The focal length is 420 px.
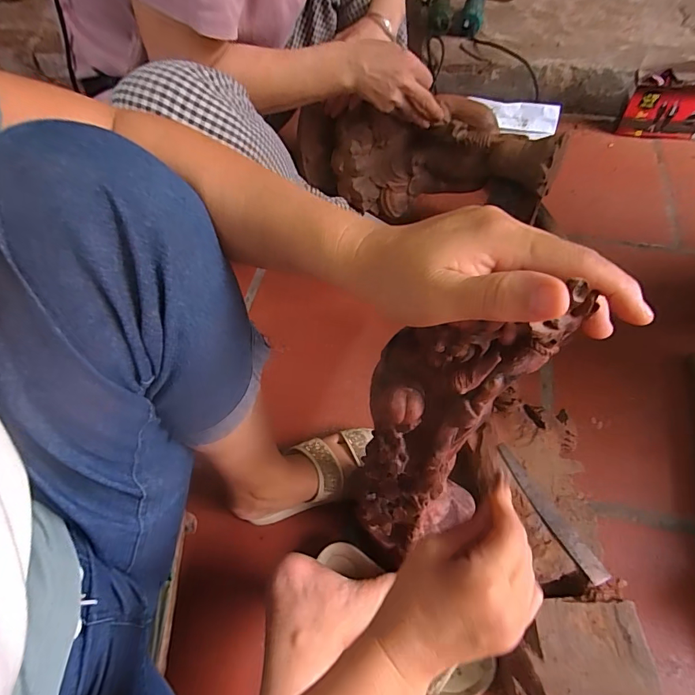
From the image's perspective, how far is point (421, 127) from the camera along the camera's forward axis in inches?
25.39

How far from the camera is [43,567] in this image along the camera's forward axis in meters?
0.280

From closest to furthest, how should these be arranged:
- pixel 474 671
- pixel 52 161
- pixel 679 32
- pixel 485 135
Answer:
pixel 52 161, pixel 474 671, pixel 485 135, pixel 679 32

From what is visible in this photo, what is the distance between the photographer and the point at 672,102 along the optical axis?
0.853 m

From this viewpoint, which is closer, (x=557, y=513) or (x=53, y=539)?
(x=53, y=539)

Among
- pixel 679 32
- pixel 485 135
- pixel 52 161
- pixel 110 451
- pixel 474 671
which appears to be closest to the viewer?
pixel 52 161

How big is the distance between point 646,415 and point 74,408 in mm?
692

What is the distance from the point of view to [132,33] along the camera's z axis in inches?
22.32

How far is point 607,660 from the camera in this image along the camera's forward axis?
0.364m

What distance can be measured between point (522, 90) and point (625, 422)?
79.7cm

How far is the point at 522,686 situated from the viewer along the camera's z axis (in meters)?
0.368

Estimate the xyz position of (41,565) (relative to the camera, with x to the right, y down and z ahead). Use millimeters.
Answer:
(-203, 147, 279)

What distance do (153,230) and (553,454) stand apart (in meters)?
0.477

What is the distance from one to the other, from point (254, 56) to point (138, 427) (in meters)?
0.510

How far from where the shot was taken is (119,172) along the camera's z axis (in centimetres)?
21.2

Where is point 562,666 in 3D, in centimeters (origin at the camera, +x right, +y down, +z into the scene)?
(20.7, 30.8, 36.7)

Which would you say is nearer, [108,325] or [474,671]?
[108,325]

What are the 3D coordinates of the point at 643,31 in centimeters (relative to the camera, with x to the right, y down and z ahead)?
(76.8, -80.8, 109.3)

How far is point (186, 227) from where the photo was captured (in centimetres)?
23.8

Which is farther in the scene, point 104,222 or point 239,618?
point 239,618

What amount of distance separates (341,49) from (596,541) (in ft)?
2.184

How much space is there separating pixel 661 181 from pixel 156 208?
997mm

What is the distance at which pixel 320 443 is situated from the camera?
537 millimetres
